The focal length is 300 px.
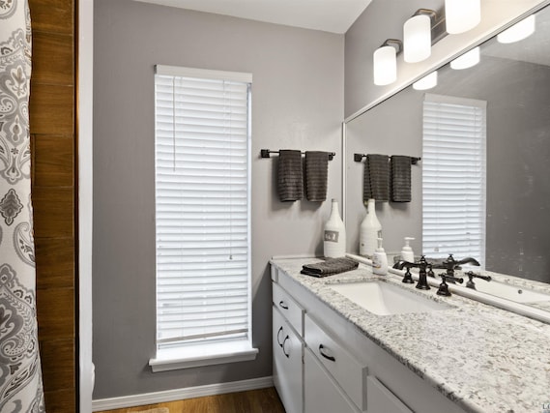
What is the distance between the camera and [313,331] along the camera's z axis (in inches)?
51.8

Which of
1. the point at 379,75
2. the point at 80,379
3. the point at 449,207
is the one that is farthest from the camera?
the point at 379,75

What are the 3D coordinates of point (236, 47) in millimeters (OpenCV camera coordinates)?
(-254, -1047, 2008)

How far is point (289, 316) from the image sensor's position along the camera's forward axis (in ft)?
5.46

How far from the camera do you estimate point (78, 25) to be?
1.01 metres

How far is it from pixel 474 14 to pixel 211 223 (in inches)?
66.3

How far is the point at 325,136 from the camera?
217 centimetres

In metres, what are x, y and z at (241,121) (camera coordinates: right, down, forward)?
(-0.23, -0.57, 2.05)

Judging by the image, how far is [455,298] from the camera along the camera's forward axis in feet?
3.79

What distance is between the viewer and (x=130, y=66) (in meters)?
1.86

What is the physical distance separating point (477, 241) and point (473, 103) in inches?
21.1

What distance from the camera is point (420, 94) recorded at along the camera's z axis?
1454mm

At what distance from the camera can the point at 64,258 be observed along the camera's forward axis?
0.98 metres

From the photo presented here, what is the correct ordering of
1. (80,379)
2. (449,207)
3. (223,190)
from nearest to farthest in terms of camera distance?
(80,379) < (449,207) < (223,190)

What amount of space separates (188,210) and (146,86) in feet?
2.64

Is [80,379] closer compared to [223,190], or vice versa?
[80,379]

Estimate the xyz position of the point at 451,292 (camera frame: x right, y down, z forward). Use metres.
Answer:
(0.72, 0.35, 1.22)

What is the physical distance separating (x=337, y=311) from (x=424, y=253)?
66 centimetres

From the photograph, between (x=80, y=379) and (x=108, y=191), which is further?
(x=108, y=191)

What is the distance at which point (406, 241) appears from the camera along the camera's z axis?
1.56 meters

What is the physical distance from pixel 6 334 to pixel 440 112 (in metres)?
1.72

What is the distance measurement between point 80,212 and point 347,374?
3.45 ft

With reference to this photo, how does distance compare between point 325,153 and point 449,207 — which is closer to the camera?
point 449,207
